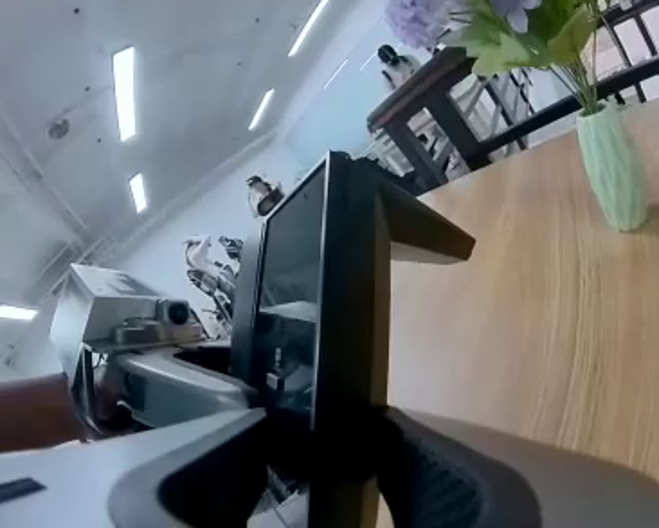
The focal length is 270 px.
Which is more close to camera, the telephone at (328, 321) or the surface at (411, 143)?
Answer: The telephone at (328, 321)
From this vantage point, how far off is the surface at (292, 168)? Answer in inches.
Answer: 237.3 inches
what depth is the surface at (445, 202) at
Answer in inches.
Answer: 23.2 inches
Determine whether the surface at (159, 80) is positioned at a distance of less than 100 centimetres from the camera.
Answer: No
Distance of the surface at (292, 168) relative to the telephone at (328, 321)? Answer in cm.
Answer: 639.0 centimetres
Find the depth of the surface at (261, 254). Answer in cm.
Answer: 13.1 centimetres
